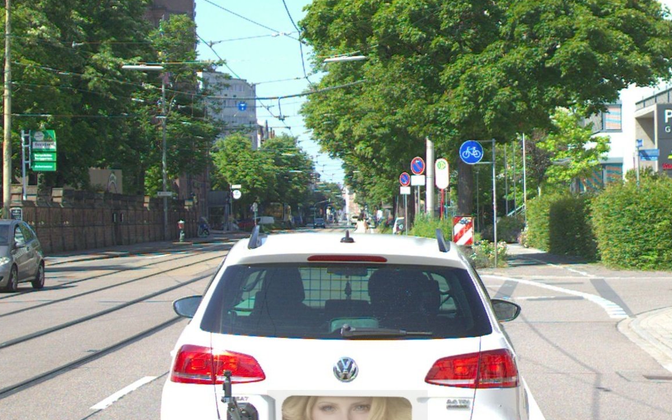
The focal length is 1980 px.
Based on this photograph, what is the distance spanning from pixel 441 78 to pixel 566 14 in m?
3.94

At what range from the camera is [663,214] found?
44320mm

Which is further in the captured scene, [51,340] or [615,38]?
[615,38]

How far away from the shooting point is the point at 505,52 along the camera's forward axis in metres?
51.9

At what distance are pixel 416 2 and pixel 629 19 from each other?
5712mm

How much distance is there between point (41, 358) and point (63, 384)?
11.4 ft

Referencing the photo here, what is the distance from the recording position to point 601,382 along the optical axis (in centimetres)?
1842

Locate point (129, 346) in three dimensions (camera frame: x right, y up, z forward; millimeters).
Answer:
(-2325, -1524, 22376)

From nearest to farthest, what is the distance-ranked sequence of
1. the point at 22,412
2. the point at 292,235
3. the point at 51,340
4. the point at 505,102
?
the point at 292,235 → the point at 22,412 → the point at 51,340 → the point at 505,102

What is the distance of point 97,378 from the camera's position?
60.6ft

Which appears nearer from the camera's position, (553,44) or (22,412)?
(22,412)

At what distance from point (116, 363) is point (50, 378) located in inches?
61.3

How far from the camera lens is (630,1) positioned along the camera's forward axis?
2109 inches

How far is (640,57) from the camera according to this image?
170ft

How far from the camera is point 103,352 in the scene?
850 inches

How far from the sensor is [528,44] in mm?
51756

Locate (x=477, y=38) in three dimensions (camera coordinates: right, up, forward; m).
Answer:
(3.76, 4.54, 52.86)

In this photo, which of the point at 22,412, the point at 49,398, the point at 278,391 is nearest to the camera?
the point at 278,391

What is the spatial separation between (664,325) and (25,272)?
66.9ft

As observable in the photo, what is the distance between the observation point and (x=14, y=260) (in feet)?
141

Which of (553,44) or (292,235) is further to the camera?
(553,44)

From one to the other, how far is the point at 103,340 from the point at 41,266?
19.9m

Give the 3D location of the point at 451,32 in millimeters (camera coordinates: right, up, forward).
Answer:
(3011, 4623, 51929)
